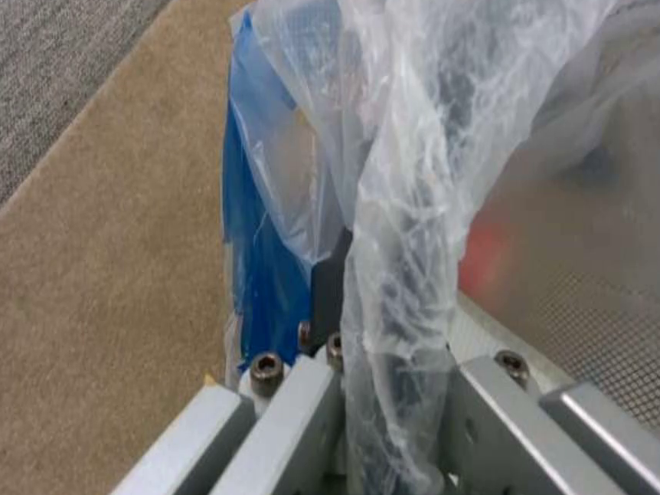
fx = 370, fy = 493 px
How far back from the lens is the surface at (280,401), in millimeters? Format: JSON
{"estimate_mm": 81}

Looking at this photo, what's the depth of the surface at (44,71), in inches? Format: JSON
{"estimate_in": 18.8}

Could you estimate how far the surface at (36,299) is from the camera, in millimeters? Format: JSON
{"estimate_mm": 394}

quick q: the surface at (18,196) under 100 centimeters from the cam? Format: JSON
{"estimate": true}

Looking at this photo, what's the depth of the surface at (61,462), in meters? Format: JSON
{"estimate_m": 0.358}

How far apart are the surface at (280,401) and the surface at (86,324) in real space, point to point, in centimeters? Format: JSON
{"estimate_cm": 41.0}

